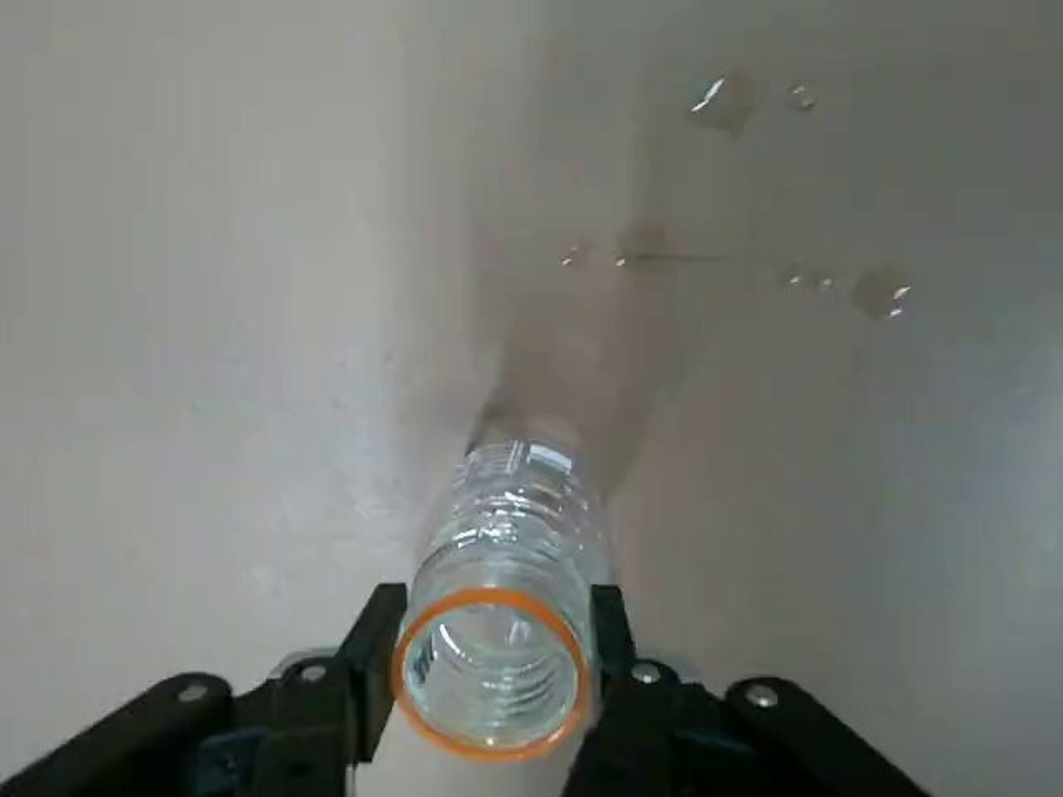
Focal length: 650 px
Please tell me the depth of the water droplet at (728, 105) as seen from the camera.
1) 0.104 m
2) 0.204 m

2) 0.204 m

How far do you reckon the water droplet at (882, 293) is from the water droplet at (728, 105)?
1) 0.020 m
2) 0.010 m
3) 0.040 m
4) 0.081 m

4) 0.081 m

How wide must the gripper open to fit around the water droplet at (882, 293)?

0.018 m

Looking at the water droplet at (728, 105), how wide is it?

0.016 m

